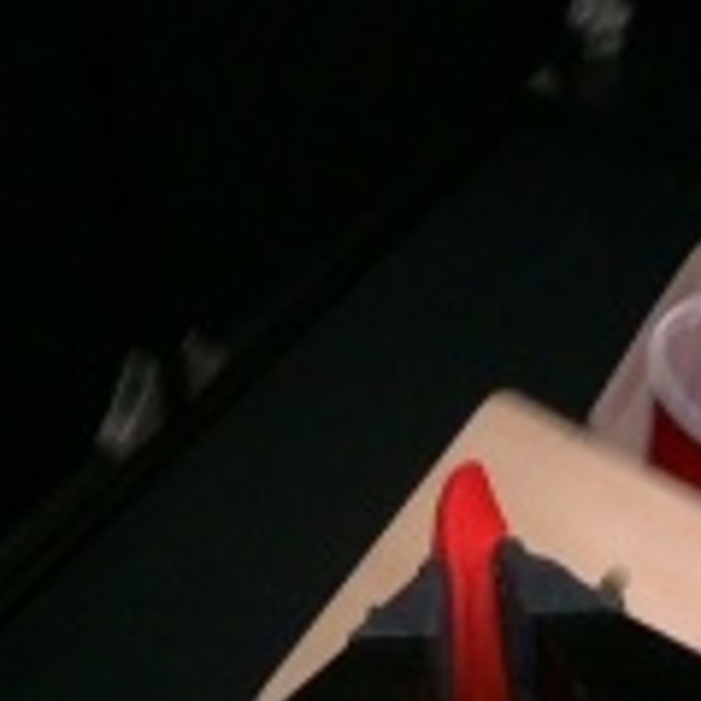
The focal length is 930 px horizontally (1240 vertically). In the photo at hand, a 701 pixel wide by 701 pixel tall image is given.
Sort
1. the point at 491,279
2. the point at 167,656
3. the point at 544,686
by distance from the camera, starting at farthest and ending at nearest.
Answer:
the point at 491,279, the point at 167,656, the point at 544,686

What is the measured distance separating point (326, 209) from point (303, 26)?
0.279 feet

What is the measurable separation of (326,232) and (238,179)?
3.17 inches

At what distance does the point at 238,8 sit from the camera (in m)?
0.482

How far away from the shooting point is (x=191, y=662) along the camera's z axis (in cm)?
40.1

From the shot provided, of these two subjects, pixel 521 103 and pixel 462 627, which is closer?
pixel 462 627

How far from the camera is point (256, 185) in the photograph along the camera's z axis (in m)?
0.519

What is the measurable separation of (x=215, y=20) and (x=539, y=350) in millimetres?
218

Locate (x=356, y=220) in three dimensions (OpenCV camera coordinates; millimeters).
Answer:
(5, -61, 591)

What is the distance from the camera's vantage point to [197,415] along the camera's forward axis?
496 millimetres

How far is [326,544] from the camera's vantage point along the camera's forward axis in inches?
17.31

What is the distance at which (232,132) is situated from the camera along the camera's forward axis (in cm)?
49.7

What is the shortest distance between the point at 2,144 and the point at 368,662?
1.145 ft

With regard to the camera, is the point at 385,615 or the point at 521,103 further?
the point at 521,103

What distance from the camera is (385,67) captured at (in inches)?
22.95

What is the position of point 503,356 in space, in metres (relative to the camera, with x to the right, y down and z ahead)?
(0.088, 0.003, 0.523)

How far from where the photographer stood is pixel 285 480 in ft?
1.542

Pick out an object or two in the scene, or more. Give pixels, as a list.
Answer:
- red dough ring (474,692)
